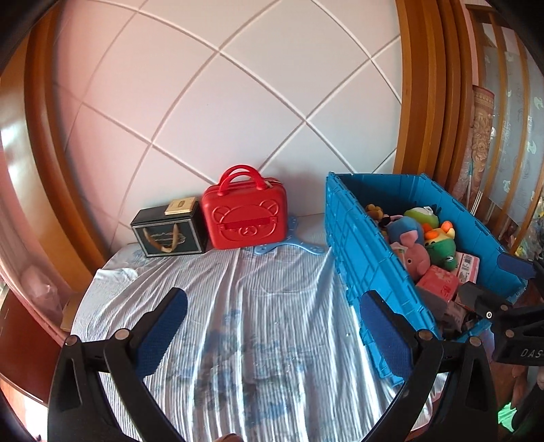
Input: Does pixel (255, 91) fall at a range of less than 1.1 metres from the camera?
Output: yes
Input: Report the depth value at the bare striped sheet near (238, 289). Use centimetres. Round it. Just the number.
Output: 64
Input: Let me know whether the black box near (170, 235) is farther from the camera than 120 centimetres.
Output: no
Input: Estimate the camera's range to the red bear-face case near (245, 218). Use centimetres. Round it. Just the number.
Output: 70
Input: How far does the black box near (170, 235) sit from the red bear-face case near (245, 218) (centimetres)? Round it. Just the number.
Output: 29
